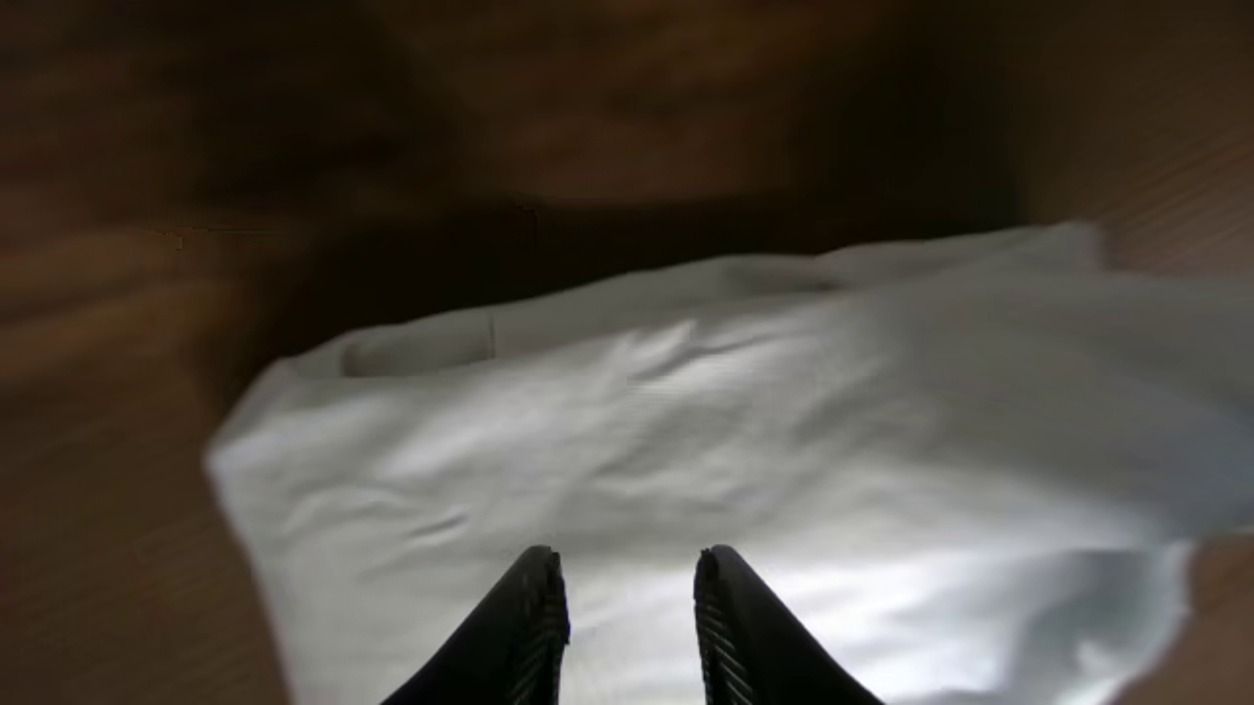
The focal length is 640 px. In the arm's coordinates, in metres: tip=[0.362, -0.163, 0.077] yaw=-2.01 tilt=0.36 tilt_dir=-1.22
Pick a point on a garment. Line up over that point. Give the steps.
Garment: at (669, 404)
Going straight down, the gripper lands at: (575, 469)
Gap right in the image ≈ 0.020 m
Gap up in the image ≈ 0.014 m
Image right, in the arm's axes = (cos(yaw), sin(yaw)) = (cos(-2.01), sin(-2.01)) = (-0.425, -0.905)
Image up, in the arm's axes = (-sin(yaw), cos(yaw)) = (0.905, -0.425)
Move = gap right * image right + gap up * image up = 0.020 * (-0.425, -0.905) + 0.014 * (0.905, -0.425) = (0.004, -0.024) m
Goal = tip + move = (0.362, -0.163) + (0.004, -0.024) = (0.366, -0.187) m
Length of the move = sqrt(0.004^2 + (-0.024)^2) = 0.024 m
Lined up before moving (within 0.02 m)? 0.024 >= 0.02, so no
